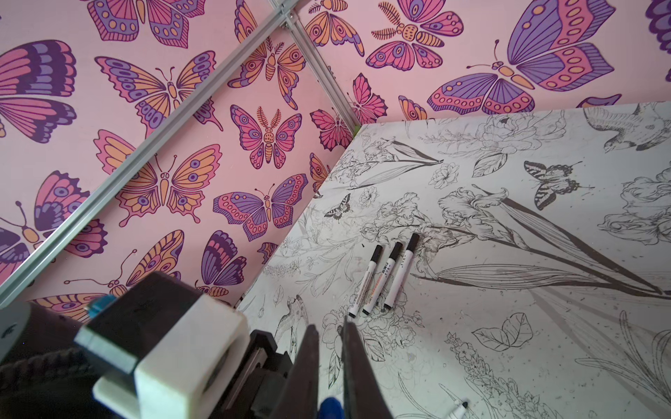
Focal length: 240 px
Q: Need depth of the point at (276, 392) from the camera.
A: Close to 5.1 inches.
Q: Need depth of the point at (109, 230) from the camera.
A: Close to 20.4 inches.
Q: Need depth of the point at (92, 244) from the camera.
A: Close to 19.9 inches.
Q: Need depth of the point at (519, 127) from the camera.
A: Close to 17.6 inches.
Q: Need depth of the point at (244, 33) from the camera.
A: Close to 23.8 inches.
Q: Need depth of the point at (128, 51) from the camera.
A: Close to 19.2 inches.
